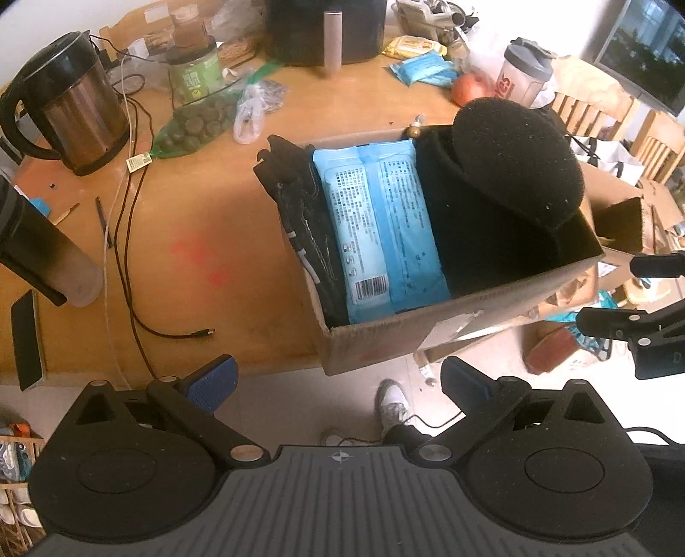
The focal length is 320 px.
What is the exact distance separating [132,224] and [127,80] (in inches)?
17.62

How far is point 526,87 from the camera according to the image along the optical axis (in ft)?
1.297

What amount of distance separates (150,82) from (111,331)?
576 mm

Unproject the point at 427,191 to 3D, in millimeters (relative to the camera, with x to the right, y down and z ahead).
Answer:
(64, -69, 219)

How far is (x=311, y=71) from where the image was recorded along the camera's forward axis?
1.779 feet

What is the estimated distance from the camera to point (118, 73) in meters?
0.496

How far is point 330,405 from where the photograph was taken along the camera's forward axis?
39.92 inches

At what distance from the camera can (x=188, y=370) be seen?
1.078 feet

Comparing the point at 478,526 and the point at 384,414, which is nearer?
the point at 478,526

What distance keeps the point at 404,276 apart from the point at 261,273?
0.207 m

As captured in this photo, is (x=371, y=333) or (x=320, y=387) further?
(x=320, y=387)

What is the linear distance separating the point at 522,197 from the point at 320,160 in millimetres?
148

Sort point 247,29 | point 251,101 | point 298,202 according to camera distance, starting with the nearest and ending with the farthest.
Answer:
1. point 298,202
2. point 251,101
3. point 247,29

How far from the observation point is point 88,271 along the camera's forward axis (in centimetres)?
33.0

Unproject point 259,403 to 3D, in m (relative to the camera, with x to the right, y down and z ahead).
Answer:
(-0.272, 0.399, 1.005)

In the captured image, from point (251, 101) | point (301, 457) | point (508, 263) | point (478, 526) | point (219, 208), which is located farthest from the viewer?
point (251, 101)

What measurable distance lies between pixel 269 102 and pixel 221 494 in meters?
0.565

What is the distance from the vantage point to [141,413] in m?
0.078

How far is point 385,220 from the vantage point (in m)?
0.218

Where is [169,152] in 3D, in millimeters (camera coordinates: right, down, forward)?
(-274, -213, 427)

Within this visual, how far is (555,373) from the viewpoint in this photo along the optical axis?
1016 mm

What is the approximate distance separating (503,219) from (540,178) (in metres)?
0.052

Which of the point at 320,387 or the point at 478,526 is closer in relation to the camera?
the point at 478,526
